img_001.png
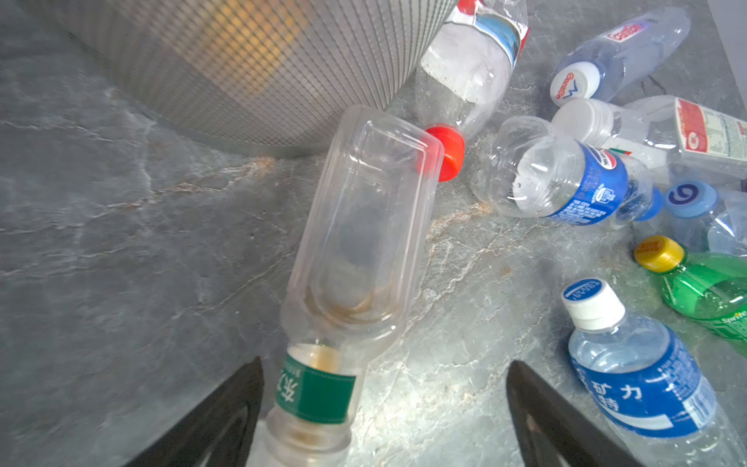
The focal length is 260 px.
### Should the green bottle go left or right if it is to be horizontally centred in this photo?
left

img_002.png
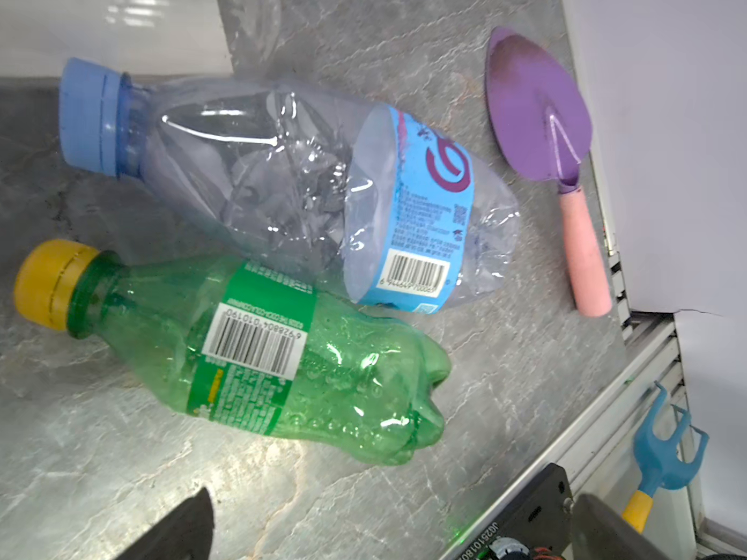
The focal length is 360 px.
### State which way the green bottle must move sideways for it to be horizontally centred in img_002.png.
right

